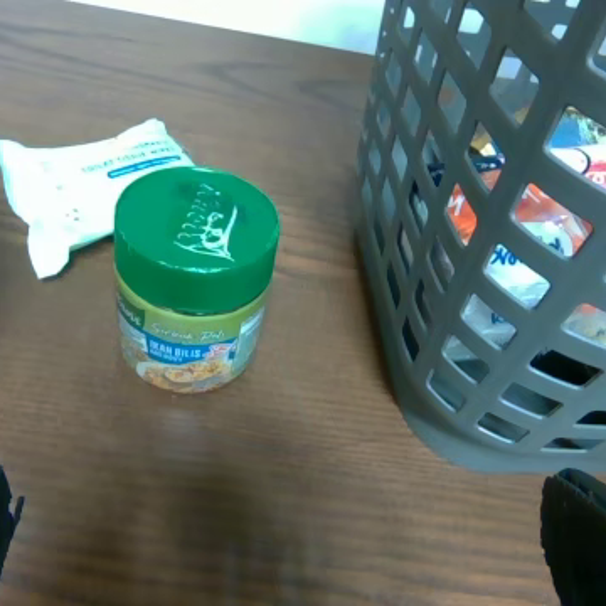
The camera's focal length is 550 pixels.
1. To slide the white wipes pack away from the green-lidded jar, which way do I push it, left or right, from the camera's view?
left
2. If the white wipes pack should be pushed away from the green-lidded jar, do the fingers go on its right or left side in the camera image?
right
